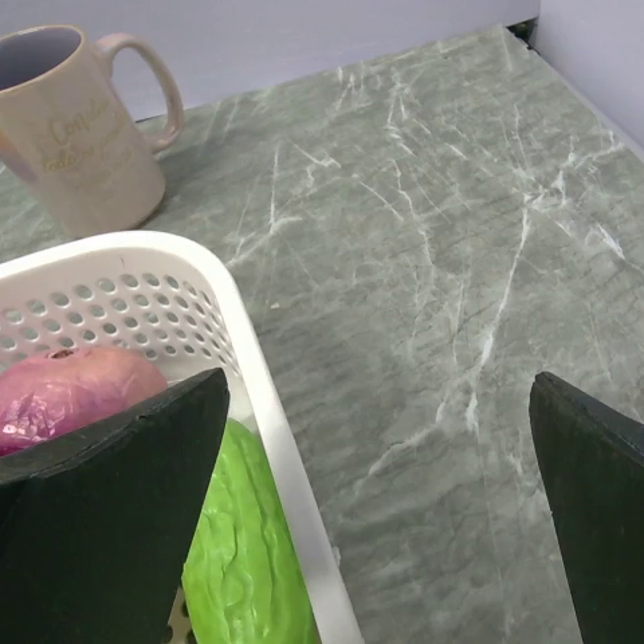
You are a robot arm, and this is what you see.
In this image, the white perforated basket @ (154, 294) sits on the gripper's left.
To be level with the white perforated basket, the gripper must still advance 93 millimeters.
